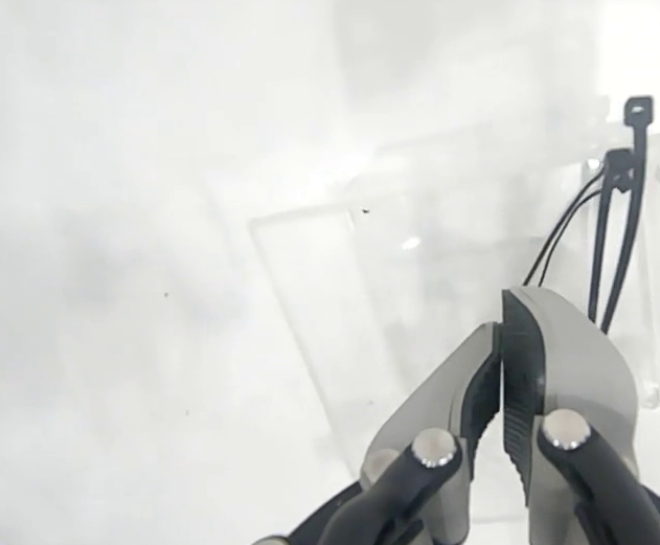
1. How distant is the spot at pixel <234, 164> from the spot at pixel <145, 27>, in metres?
0.039 metres
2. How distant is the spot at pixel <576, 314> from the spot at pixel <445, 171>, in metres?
0.058 metres
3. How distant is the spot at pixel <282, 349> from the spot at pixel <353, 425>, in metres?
0.038 metres
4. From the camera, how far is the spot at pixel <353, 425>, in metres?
0.179 metres
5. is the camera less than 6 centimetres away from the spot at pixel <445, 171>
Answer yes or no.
no
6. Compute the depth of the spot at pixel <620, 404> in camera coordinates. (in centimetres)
7.9 centimetres
